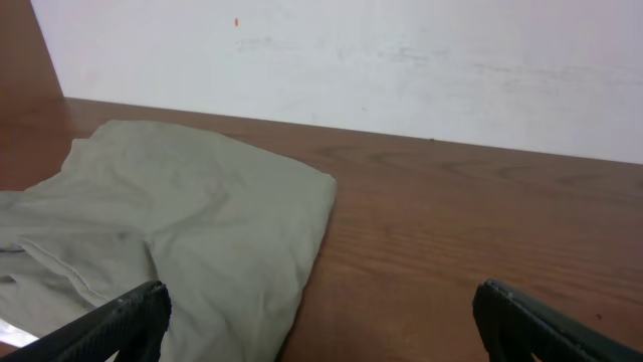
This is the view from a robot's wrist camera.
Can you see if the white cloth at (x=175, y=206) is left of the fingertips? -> yes
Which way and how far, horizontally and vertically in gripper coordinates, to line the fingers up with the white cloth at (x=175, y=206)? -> left: 13.4 cm; down: 7.8 cm
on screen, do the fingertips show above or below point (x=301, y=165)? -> below
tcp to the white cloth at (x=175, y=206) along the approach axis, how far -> about 18.3 cm
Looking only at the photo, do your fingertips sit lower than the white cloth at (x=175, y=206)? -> yes
